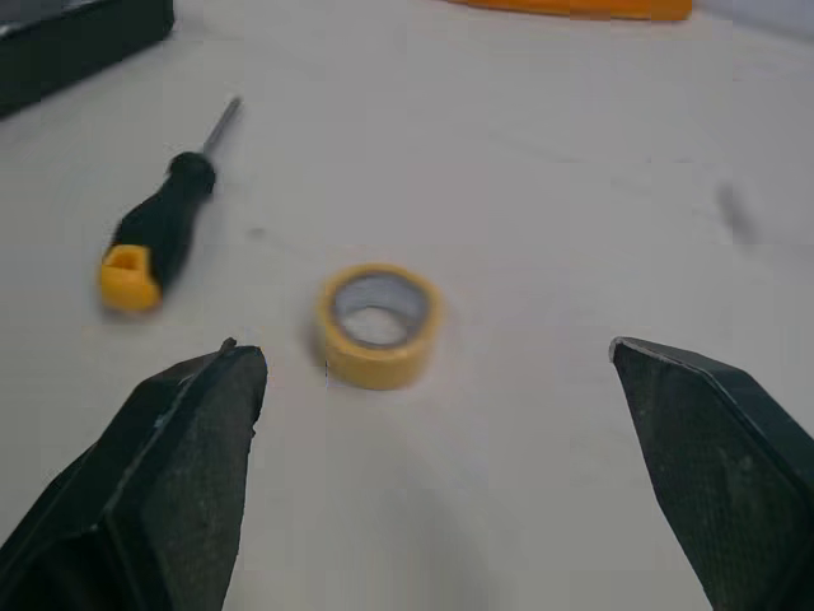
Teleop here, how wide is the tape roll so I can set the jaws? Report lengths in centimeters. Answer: 4.3
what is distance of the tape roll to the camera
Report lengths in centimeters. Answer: 17.1
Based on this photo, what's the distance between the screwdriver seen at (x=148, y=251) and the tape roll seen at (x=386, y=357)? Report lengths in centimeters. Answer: 9.8
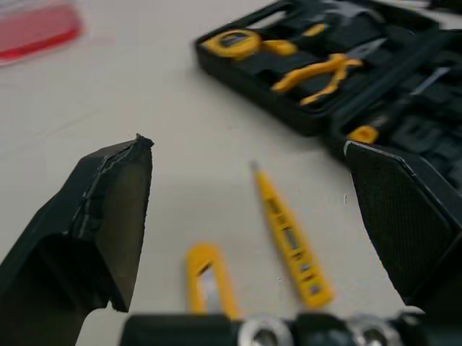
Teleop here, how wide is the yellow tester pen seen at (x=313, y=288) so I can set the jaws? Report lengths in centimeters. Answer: 2.0
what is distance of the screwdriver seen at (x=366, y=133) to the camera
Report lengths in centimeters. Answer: 25.5
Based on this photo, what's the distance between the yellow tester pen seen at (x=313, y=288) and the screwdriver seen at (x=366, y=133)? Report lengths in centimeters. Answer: 14.8
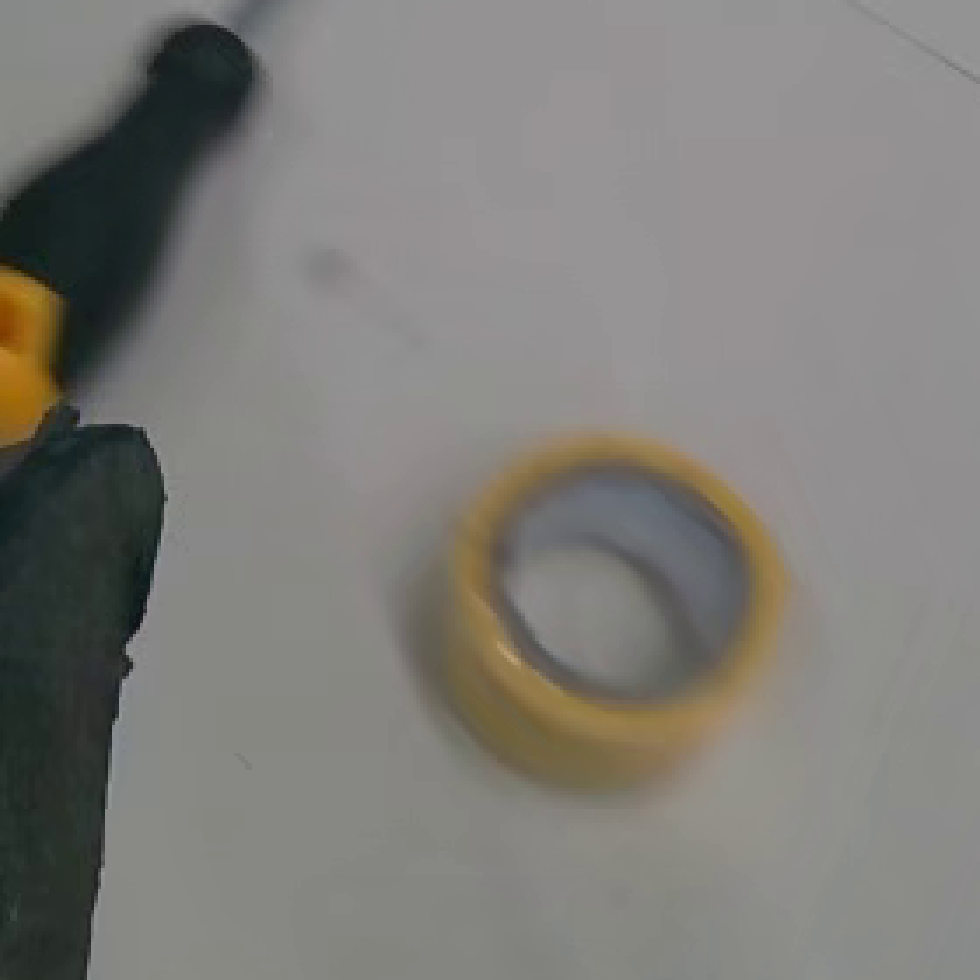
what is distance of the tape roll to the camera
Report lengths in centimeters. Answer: 18.9
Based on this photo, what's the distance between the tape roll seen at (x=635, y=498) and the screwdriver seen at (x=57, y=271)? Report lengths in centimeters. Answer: 8.7
